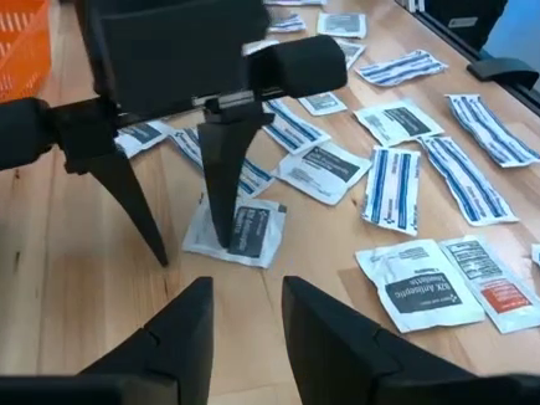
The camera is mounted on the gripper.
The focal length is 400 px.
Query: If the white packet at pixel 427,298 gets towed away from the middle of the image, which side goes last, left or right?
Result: Left
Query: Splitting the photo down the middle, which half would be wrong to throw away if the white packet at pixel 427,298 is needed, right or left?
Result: Right
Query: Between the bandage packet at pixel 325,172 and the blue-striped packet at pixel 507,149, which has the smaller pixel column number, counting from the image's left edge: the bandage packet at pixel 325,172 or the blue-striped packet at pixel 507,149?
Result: The bandage packet
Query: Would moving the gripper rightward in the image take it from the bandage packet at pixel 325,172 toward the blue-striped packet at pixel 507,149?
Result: Yes
